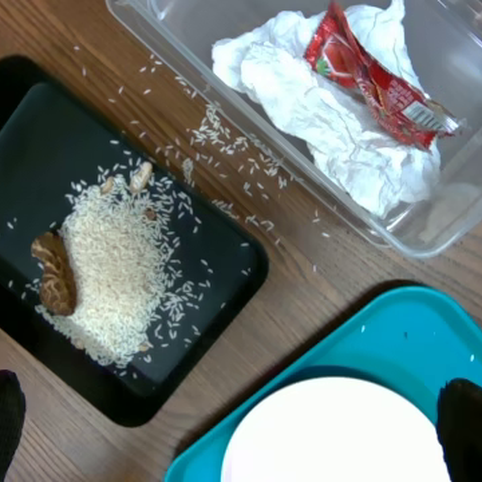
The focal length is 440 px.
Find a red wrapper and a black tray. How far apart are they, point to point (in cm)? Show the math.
Red wrapper: at (411, 115), depth ≈ 30.0 cm
Black tray: at (27, 145), depth ≈ 37.5 cm
Offset in the image plane ≈ 30.2 cm
Depth offset = 37.5 - 30.0 = 7.5 cm
Total distance = √(offset in the image plane² + depth offset²) = √(30.2² + 7.5²) = 31.1 cm
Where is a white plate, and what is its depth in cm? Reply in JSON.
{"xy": [334, 429], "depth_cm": 36.1}
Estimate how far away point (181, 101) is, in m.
0.36
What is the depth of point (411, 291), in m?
0.34
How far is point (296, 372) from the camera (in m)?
0.37
